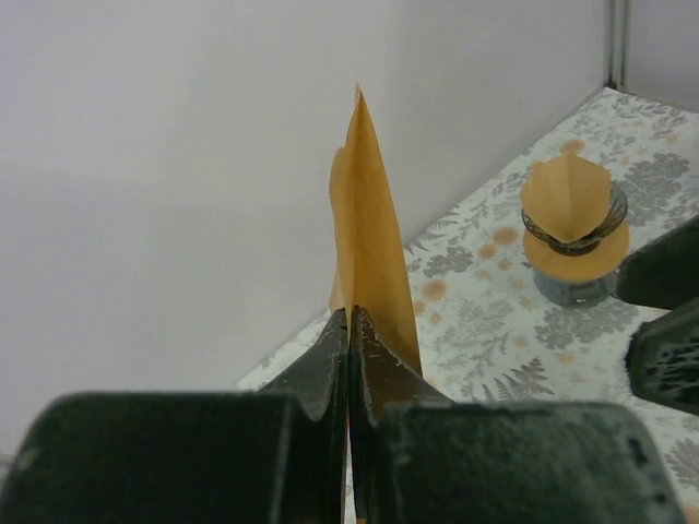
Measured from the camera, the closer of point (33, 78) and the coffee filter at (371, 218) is the coffee filter at (371, 218).
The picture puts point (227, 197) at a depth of 22.5 inches.
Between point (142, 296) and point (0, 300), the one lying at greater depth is point (142, 296).
